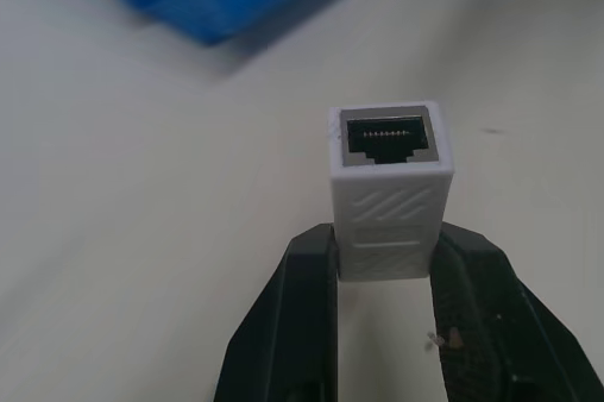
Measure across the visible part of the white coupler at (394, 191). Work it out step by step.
Physical size ~ 2.0 cm
Edge pixels: (331, 196), (449, 188)
Apparent size = sqrt((449 - 331)**2 + (196 - 188)**2) = 118 px
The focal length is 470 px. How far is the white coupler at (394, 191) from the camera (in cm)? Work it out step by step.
Depth = focal length * physical size / apparent size = 470 * 2.0 / 118 = 8.0 cm
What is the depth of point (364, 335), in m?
0.107
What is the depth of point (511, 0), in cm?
25.0
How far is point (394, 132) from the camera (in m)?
0.085
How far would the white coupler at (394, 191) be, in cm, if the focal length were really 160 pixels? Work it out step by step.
Depth = focal length * physical size / apparent size = 160 * 2.0 / 118 = 2.7 cm
